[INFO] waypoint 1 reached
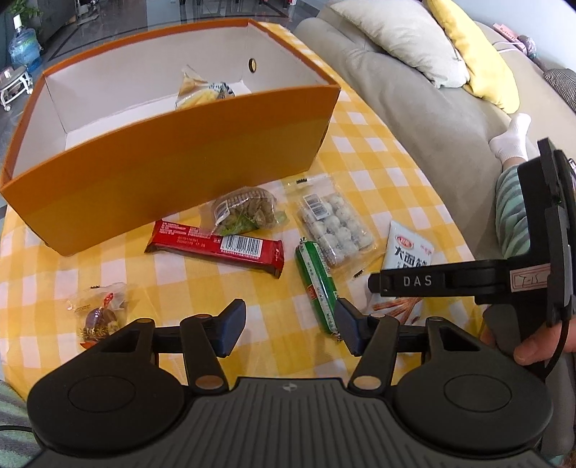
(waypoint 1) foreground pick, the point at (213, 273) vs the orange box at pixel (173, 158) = The orange box at pixel (173, 158)
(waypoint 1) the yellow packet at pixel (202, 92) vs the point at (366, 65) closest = The yellow packet at pixel (202, 92)
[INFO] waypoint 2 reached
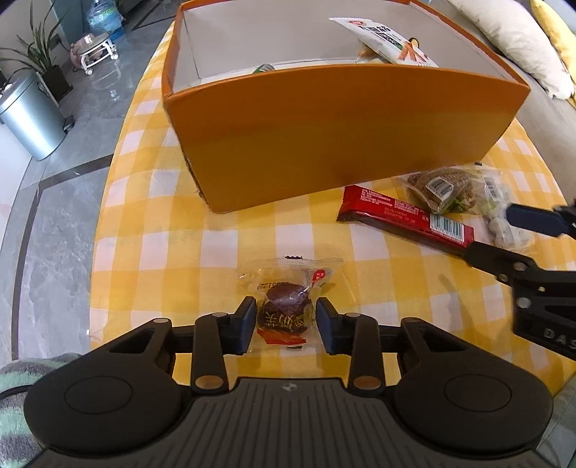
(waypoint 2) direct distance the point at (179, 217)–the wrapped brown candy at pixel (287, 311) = 0.124 m
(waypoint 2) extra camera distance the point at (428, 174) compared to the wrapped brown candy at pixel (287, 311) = 0.052 m
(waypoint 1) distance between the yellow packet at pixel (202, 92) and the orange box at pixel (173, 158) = 0.104 m
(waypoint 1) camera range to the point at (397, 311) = 0.226 m
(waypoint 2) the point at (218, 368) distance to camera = 0.067 m
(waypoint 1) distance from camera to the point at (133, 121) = 0.289 m
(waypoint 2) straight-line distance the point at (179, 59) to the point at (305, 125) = 0.113 m
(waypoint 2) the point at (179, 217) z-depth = 0.204 m
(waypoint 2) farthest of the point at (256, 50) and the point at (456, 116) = The point at (256, 50)
